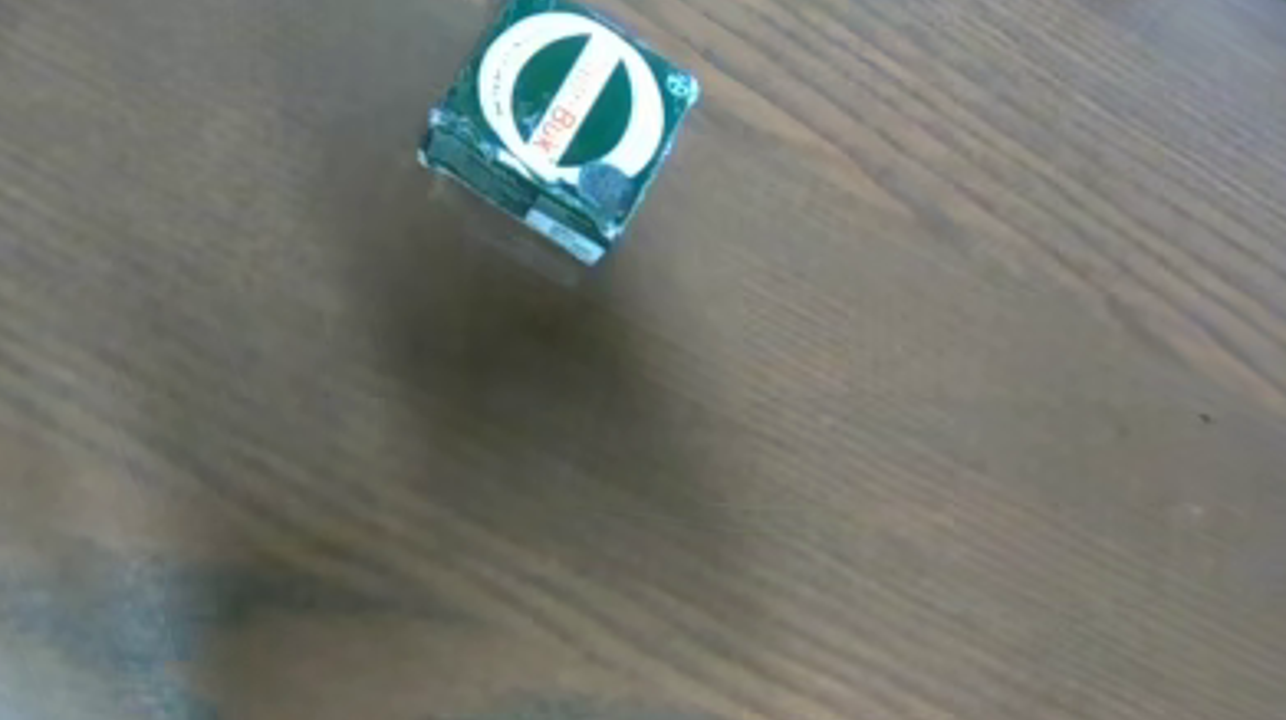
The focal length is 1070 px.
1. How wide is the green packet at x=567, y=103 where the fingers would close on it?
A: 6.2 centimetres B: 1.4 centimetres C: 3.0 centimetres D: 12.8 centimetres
A
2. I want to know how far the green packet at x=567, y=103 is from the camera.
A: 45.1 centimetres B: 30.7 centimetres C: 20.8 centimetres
B
